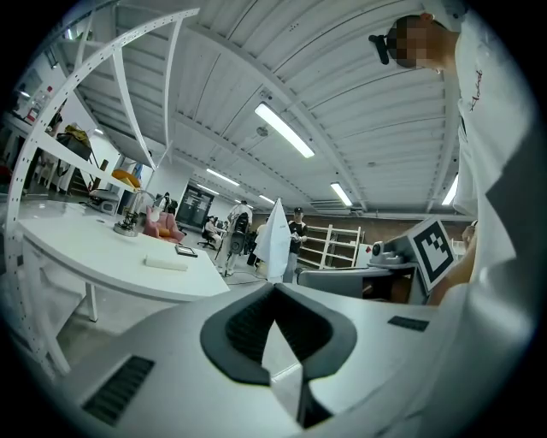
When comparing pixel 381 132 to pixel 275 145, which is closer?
pixel 381 132

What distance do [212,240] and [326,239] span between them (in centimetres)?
390.2

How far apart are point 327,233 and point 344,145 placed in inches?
114.27

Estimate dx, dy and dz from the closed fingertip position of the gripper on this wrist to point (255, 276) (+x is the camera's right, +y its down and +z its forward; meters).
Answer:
(-0.420, 1.277, 2.647)

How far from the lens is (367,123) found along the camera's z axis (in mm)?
1346

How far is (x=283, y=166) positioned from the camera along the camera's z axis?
124.20 inches

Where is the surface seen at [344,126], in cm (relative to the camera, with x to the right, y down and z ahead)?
(105.7, -137.6, 155.4)

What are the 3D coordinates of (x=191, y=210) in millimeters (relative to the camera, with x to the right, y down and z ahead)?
(-3213, -310, 4547)

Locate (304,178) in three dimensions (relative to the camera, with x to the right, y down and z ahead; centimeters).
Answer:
(86.1, -109.1, 341.7)

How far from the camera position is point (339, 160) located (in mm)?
2105

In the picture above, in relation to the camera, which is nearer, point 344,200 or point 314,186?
point 344,200

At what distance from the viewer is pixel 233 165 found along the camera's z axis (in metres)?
3.729

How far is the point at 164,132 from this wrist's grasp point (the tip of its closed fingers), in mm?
2031

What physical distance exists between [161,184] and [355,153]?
576.1cm

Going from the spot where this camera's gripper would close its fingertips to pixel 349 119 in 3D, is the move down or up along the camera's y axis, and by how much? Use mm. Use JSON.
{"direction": "up", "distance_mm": 1454}

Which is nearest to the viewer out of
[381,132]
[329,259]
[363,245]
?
[381,132]

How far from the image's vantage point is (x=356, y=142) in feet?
5.725

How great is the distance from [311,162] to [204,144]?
276.6 cm

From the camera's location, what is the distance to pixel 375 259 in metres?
0.137

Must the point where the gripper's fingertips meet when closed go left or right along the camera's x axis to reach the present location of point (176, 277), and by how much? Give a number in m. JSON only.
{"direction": "left", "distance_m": 0.330}

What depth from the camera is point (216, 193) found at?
486.0cm

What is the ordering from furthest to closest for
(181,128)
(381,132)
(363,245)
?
1. (363,245)
2. (181,128)
3. (381,132)

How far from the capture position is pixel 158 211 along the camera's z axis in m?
0.492

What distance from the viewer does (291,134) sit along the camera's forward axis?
165.3 centimetres

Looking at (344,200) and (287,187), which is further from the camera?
(287,187)

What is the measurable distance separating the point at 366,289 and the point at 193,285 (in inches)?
17.79

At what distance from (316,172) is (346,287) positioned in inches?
127.90
